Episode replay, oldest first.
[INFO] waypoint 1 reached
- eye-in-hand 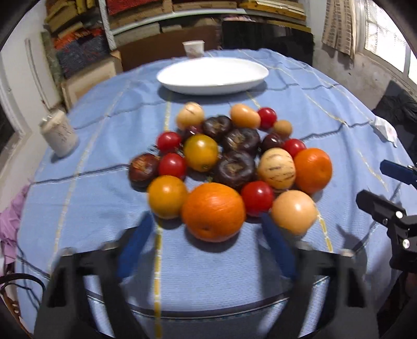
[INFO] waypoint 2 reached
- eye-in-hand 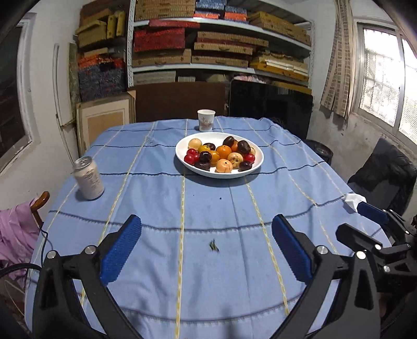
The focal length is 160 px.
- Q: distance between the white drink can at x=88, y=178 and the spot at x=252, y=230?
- 357 millimeters
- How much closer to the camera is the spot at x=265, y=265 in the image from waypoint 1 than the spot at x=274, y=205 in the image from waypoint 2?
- 225 millimeters
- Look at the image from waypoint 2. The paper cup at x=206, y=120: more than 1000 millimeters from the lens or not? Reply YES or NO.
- NO
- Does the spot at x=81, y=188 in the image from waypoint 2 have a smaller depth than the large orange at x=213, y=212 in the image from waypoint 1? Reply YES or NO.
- NO
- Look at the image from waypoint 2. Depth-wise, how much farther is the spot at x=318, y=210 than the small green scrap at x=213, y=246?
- 58 millimeters
